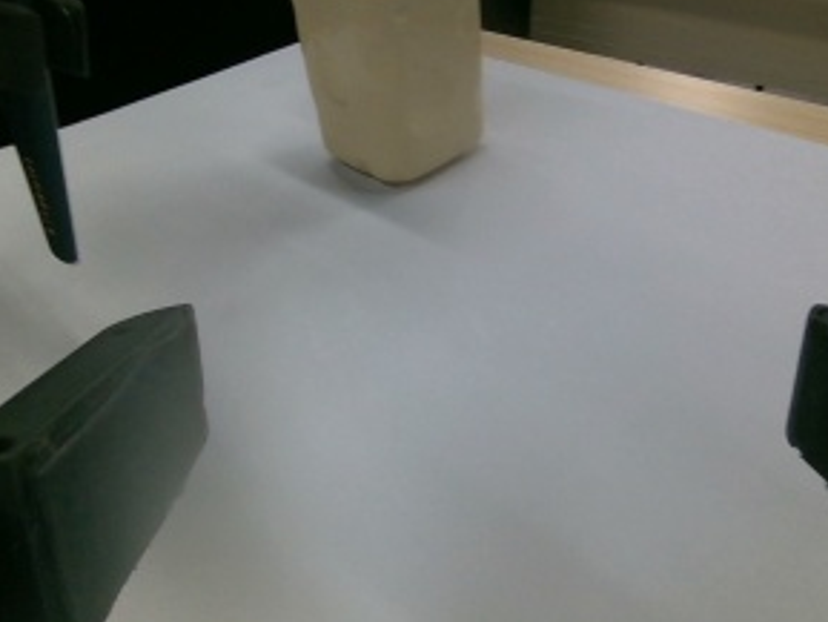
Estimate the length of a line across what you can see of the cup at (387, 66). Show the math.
Real size ≈ 9.5 cm
Edge pixels: (309, 77), (480, 55)
Size in pixels = √((480 − 309)² + (77 − 55)²) = 172 px
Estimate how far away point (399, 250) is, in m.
0.311
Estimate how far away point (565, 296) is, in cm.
27.3
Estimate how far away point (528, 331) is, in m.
0.260
